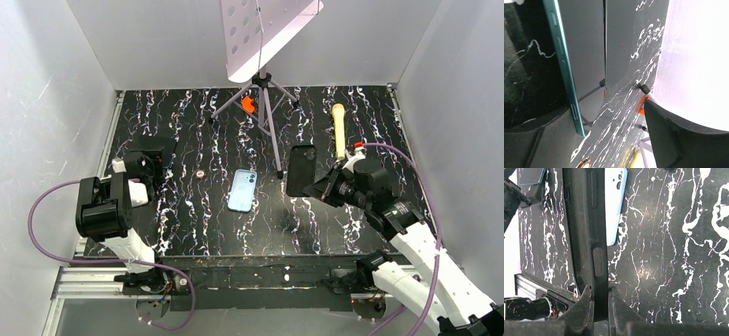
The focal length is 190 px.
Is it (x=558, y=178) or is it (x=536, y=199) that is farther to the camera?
(x=536, y=199)

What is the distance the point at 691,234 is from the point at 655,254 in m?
0.066

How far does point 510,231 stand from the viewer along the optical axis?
2.404 ft

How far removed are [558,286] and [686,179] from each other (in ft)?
1.416

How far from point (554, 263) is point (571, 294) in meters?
0.112

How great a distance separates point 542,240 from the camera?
0.589 meters

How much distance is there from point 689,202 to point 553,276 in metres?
0.433

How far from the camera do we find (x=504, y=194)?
48.6 cm

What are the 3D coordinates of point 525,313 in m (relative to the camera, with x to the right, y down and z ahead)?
(-0.251, 0.172, 0.485)

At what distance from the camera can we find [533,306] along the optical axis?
51.0 centimetres

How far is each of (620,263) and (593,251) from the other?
271mm

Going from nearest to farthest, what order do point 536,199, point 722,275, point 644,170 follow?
point 722,275, point 644,170, point 536,199

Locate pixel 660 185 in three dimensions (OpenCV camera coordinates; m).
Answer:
(0.069, -0.106, 0.308)

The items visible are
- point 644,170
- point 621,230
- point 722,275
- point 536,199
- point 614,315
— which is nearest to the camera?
point 614,315

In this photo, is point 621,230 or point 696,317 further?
point 621,230

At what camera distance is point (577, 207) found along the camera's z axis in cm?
14.4

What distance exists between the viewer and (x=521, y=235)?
70.2 centimetres

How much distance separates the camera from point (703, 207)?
26.5 cm

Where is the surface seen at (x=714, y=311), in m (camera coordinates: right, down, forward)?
(0.136, 0.084, 0.260)

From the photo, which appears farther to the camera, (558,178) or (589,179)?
(558,178)

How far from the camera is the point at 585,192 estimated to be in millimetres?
92

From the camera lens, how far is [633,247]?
1.146 ft

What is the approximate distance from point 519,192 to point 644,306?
0.438 m
